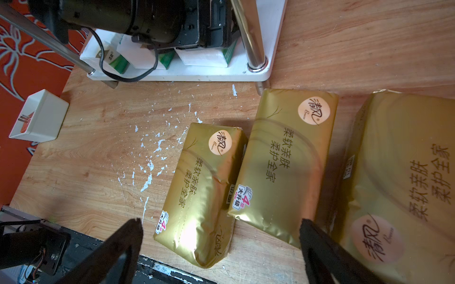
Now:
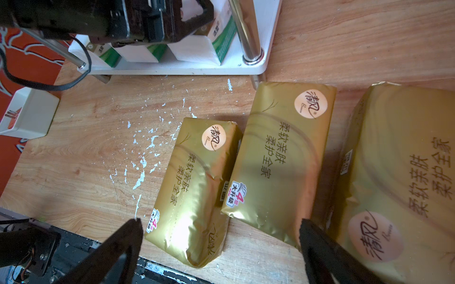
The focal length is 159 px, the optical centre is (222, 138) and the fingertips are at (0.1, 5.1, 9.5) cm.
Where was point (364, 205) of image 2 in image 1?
[366, 208]
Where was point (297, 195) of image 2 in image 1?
[301, 199]
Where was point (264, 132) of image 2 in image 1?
[268, 137]
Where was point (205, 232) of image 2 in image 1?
[212, 234]
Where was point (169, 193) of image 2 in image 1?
[177, 195]
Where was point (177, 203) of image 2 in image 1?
[185, 205]
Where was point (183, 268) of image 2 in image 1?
[190, 268]
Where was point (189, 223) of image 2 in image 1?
[196, 224]
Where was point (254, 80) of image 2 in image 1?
[259, 86]
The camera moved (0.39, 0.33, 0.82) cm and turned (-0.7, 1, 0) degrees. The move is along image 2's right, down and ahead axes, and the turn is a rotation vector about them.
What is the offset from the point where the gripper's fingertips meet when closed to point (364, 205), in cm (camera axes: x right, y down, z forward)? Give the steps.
Match in image 1: (366, 208)
Lens distortion: small
Without the rotation = (366, 208) rotated by (0.7, -1, 0) degrees = (360, 205)
Disparity in x = 360 - 364 = -4 px, too small to triangulate
Depth by eye ≈ 12.8 cm
Right of the camera ≈ 11.4 cm
Down from the camera ≈ 5.0 cm
Offset = (right, down, depth) - fingertips = (11.4, 5.0, 12.8) - (0.1, 5.1, 9.5) = (11.3, -0.1, 3.3) cm
Is that point where the fingertips would close? no
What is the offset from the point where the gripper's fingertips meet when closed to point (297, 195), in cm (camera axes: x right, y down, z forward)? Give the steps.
Match in image 1: (301, 199)
Lens distortion: small
Without the rotation = (301, 199) rotated by (0.7, -1, 0) degrees = (297, 196)
Disparity in y = 196 - 195 = 1 px, too small to triangulate
Depth by eye ≈ 14.7 cm
Right of the camera ≈ 6.9 cm
Down from the camera ≈ 4.9 cm
Offset = (right, down, depth) - fingertips = (6.9, 4.9, 14.7) - (0.1, 5.1, 9.5) = (6.8, -0.2, 5.2) cm
Is that point where the fingertips would close? no
